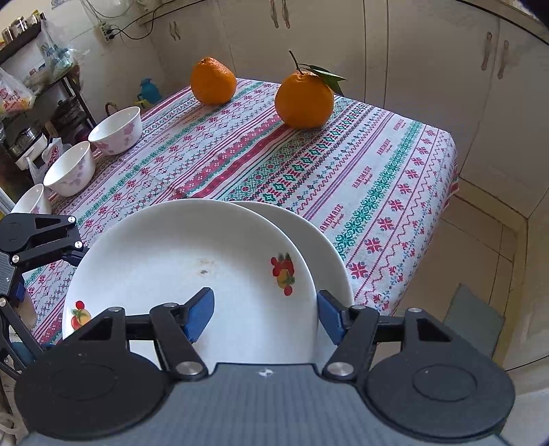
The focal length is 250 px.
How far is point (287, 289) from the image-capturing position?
146 mm

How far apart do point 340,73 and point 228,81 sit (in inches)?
28.11

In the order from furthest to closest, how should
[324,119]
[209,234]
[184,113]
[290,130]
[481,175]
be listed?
[481,175] > [184,113] > [290,130] > [324,119] > [209,234]

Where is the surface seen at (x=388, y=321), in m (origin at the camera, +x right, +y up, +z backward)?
(0.049, -0.034, -0.089)

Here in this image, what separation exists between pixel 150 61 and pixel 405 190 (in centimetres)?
201.3

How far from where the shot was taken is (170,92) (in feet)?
5.413

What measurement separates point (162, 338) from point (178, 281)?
0.107m

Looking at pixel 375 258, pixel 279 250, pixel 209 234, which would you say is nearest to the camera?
pixel 279 250

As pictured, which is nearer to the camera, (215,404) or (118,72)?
(215,404)

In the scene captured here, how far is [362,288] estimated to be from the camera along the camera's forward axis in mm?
193

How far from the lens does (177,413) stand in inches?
1.49

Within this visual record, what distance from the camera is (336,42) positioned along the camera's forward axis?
0.743 metres

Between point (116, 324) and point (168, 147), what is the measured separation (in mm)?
351

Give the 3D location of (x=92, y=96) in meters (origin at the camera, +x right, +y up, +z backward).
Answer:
(-1.212, 0.971, -1.289)

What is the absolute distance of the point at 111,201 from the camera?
0.316m

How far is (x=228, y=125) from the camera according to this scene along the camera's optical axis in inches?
14.58

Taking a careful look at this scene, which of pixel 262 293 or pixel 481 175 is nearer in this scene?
pixel 262 293

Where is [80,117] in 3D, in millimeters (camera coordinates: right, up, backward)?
(-1145, 729, -1145)

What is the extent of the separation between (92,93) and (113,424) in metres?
1.996

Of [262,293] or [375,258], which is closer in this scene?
[262,293]

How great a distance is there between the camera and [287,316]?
140 mm

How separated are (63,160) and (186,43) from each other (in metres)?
1.368

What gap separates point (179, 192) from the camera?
29.2 cm
